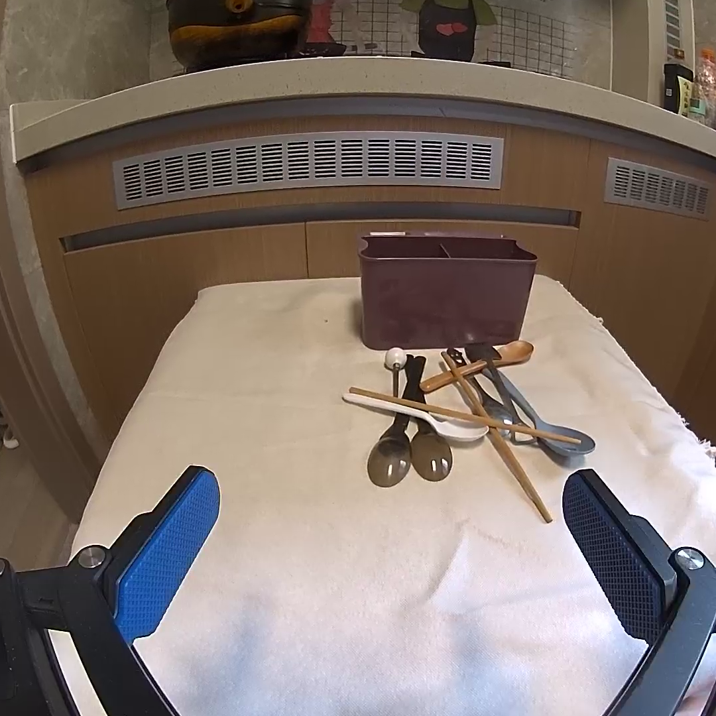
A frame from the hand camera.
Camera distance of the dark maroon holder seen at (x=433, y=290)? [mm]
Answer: 402 millimetres
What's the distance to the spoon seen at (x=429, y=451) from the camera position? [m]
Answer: 0.306 metres
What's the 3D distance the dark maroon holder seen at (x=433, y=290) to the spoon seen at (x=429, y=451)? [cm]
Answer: 16.8 centimetres
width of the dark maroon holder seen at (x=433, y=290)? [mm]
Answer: 178 millimetres
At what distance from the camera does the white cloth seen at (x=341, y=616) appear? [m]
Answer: 0.193 metres
